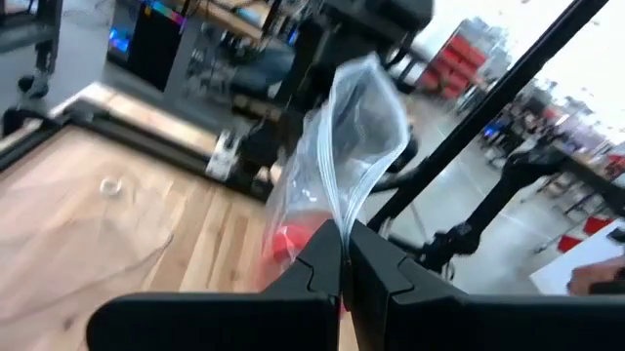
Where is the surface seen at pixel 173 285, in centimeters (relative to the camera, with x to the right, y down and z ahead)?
(-22.8, 17.3, 50.8)

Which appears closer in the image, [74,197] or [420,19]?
[420,19]

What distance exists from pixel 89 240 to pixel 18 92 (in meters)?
1.70

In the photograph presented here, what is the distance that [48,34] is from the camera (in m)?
1.51

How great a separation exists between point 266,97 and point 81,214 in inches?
16.65

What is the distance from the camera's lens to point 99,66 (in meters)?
2.19

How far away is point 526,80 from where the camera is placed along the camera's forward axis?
0.60 m

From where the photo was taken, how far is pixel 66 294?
1.383ft

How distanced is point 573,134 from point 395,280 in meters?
5.53

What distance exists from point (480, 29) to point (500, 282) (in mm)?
3343

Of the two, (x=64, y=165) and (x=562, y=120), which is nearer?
(x=64, y=165)

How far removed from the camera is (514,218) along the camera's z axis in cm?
453.4

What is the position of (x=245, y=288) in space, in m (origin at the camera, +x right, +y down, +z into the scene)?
(-0.125, 0.199, 0.572)

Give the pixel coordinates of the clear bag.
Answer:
(343,216)

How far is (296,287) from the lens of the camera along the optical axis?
61mm

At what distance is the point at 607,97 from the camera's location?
12.982 ft

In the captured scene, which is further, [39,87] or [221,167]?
[39,87]

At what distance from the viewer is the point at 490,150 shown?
531.3 centimetres
